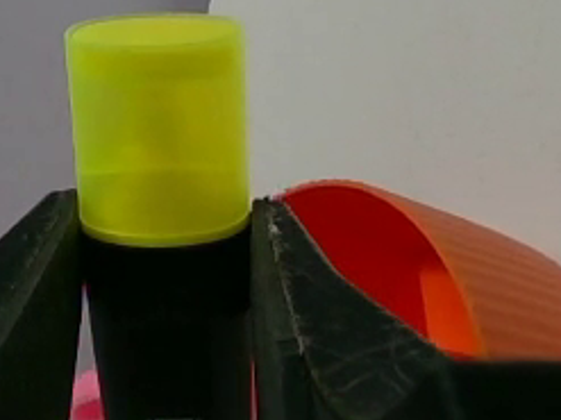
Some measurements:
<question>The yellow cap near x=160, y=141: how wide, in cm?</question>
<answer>I'd estimate 2.5 centimetres.</answer>
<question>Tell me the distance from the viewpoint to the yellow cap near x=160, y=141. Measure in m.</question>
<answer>Its depth is about 0.128 metres.</answer>
